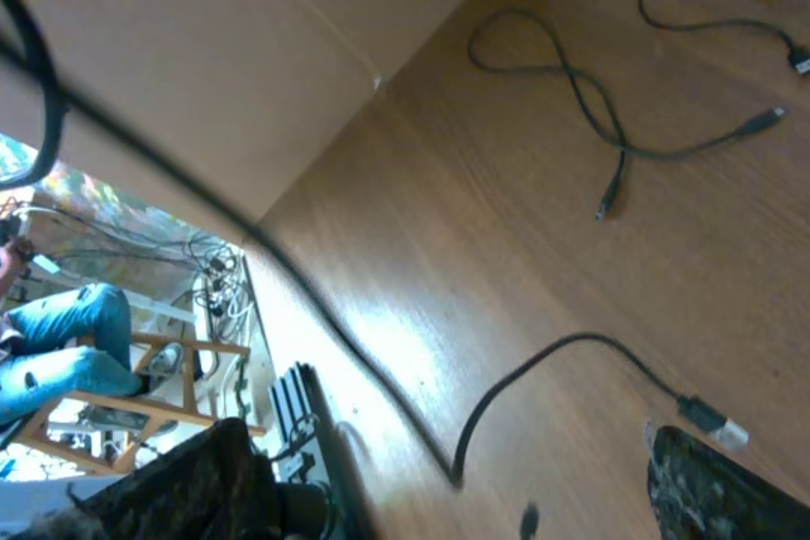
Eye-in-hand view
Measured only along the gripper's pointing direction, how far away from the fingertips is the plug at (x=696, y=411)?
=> 23.2 cm.
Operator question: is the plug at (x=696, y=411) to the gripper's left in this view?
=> No.
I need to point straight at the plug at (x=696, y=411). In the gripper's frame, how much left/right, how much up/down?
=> Right by 19.0 cm, down by 19.1 cm.
